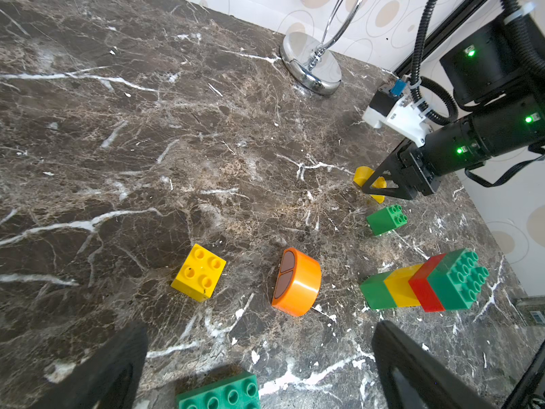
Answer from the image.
Which is further off, the point at (43,43) or the green oblong brick at (221,393)? Tell me briefly.
Answer:
It's the point at (43,43).
How much distance separates the camera from the point at (477,134)? Tell me briefly.
Answer:
Roughly 27.3 cm.
quick q: the yellow square brick at (198,273) under 9.6 cm from the cam?
Answer:
No
What's the z-distance of the point at (87,43) from the camera? Tell me briefly.
Answer:
It's roughly 26.0 cm from the lens.
